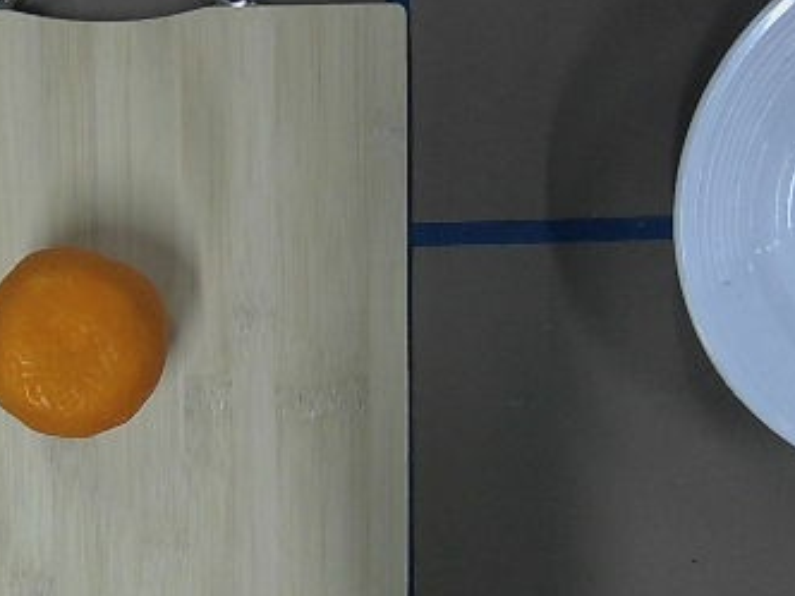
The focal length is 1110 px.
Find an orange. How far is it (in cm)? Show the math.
Location: (75, 321)
Edges: (42, 433), (102, 253)
Apparent size = sqrt((102 - 42)**2 + (433 - 253)**2) = 190 px
True size ~ 7.0 cm
Distance from the camera = focal length * true size / apparent size = 1110 * 7.0 / 190 = 40.9 cm
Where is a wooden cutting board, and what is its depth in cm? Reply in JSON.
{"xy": [180, 585], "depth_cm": 47.4}
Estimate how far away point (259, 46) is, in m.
0.453
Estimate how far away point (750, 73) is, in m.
0.427
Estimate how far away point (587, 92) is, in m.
0.461
